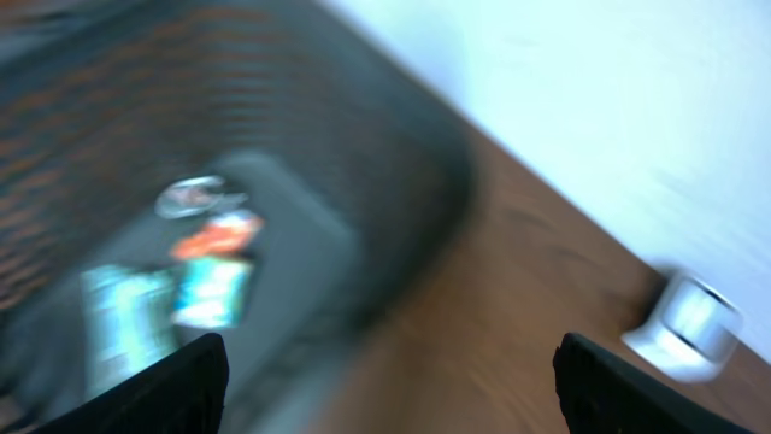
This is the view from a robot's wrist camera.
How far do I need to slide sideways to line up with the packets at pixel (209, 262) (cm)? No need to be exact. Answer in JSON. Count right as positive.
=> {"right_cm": -20}
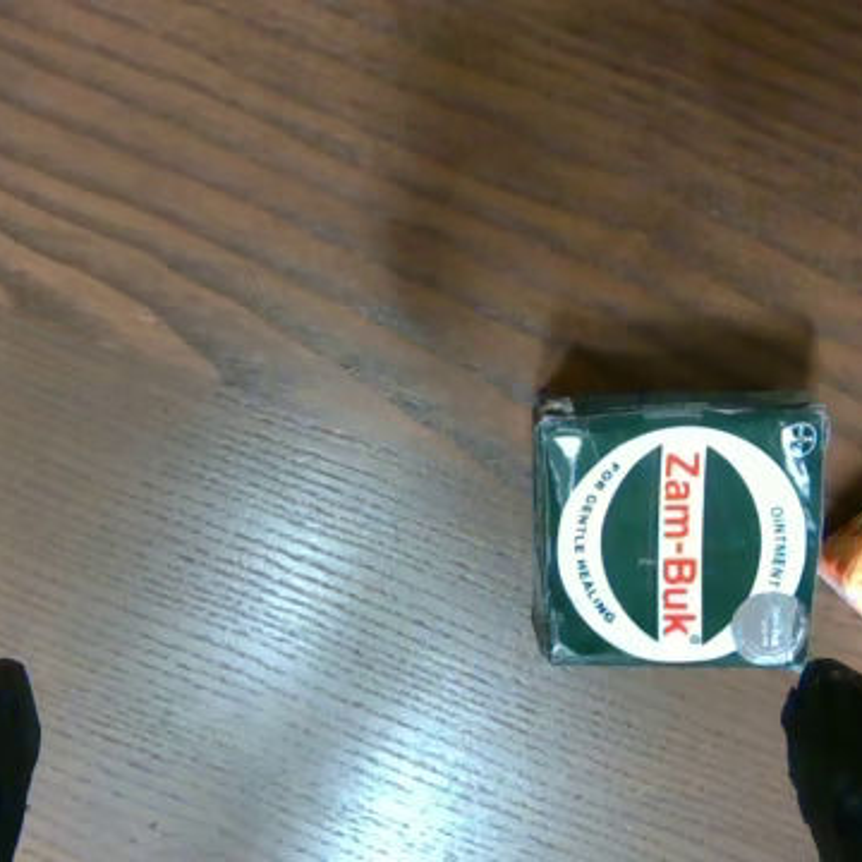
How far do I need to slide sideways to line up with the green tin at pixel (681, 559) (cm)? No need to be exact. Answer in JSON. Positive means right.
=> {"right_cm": 6}
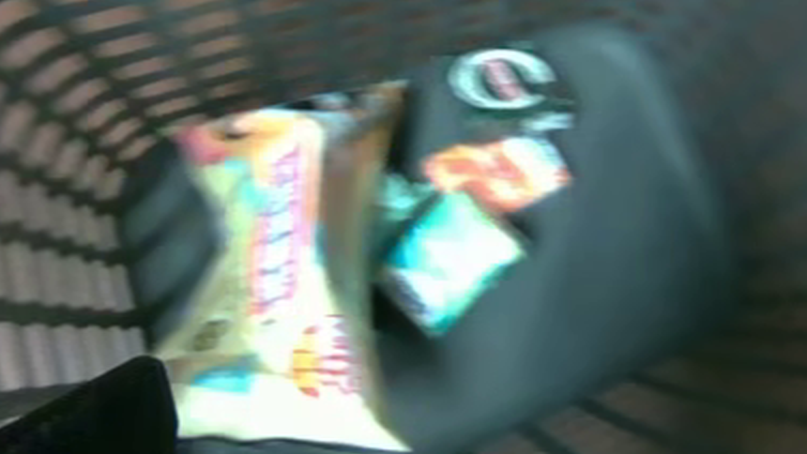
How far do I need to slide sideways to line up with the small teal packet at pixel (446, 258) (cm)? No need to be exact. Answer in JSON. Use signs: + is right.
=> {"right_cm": -4}
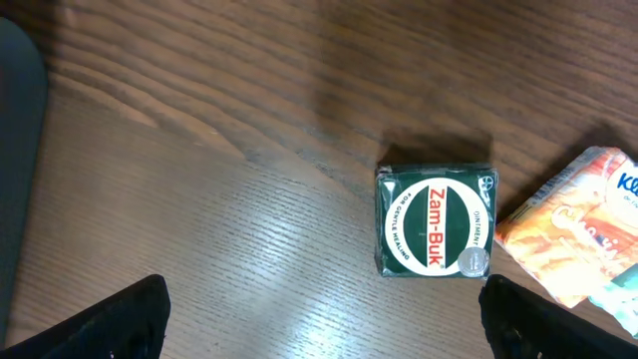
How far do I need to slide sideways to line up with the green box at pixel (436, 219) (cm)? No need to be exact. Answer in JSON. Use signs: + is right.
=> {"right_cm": 6}
